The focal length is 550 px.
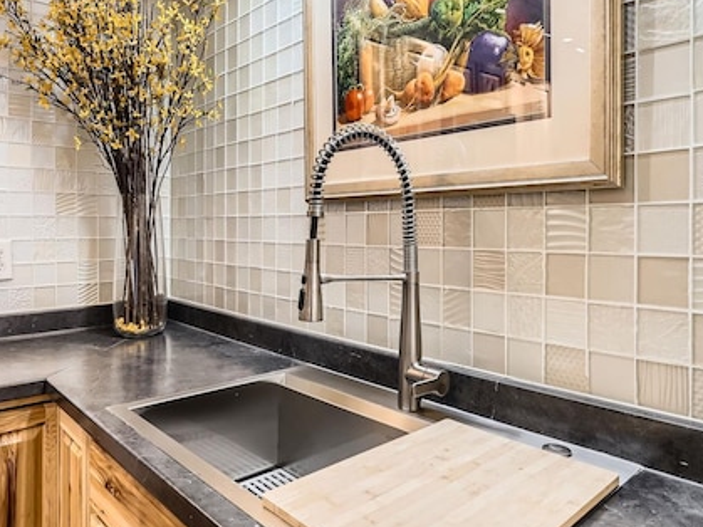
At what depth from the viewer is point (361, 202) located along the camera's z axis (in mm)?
1225

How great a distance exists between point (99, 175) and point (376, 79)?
3.52 feet

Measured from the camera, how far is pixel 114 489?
35.0 inches

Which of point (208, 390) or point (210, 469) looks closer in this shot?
point (210, 469)

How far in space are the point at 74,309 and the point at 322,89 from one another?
1.08 metres

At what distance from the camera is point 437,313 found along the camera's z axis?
1.07 metres

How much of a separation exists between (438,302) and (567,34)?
50 cm

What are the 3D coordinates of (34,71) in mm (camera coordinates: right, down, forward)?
(-887, -537, 1451)

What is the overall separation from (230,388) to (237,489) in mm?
473

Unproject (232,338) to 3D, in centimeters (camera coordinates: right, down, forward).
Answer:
(-35, 22, 158)

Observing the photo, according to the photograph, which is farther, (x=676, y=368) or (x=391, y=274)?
(x=391, y=274)

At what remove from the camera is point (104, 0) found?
1.38 m

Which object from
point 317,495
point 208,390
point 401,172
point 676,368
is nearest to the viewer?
point 317,495

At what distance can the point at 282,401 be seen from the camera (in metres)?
1.20

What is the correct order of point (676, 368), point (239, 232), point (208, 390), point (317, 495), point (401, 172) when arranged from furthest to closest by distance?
point (239, 232)
point (208, 390)
point (401, 172)
point (676, 368)
point (317, 495)

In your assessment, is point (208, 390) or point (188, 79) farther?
point (188, 79)

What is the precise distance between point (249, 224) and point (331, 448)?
70 centimetres

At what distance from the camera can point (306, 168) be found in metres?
1.33

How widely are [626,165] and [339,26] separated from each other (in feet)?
2.32

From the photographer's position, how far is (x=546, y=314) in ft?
2.99

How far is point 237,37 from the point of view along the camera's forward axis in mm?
1573

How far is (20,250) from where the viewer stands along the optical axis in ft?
5.23

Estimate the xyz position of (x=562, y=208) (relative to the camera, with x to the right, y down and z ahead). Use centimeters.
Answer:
(33, -9, 88)
